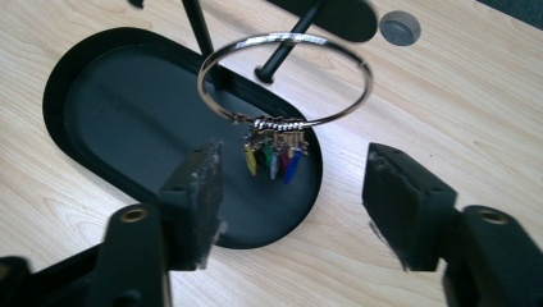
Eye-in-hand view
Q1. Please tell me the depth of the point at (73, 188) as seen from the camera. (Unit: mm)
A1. 287 millimetres

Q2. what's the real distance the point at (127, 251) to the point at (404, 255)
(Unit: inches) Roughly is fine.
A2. 3 inches

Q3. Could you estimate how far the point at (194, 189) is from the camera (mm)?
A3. 71 millimetres

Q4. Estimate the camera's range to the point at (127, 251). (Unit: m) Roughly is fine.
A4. 0.06 metres

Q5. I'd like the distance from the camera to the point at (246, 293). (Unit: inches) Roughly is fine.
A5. 10 inches

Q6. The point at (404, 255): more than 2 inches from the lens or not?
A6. yes

